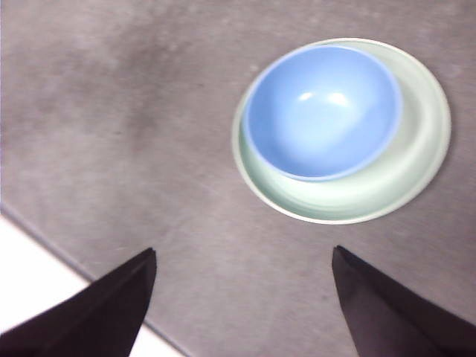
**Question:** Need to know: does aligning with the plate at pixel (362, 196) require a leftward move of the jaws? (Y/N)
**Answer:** N

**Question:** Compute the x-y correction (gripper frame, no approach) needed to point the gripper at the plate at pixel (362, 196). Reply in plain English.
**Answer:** The sideways and vertical offset from the gripper's axis to the plate at pixel (362, 196) is 112 mm right and 60 mm down.

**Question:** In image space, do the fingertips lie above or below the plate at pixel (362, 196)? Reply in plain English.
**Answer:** The fingertips appear below the plate at pixel (362, 196) in the camera image.

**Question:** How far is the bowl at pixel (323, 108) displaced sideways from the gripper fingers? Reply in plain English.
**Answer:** Lining my fingers up with the bowl at pixel (323, 108) takes a sideways move of 87 mm right.

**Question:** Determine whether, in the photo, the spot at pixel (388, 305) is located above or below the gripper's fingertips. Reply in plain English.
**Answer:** In the photo, the spot at pixel (388, 305) is below the gripper's fingertips.

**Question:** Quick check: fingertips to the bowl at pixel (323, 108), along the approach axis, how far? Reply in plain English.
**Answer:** For the fingertips to be even with the bowl at pixel (323, 108), the arm must advance 268 mm.

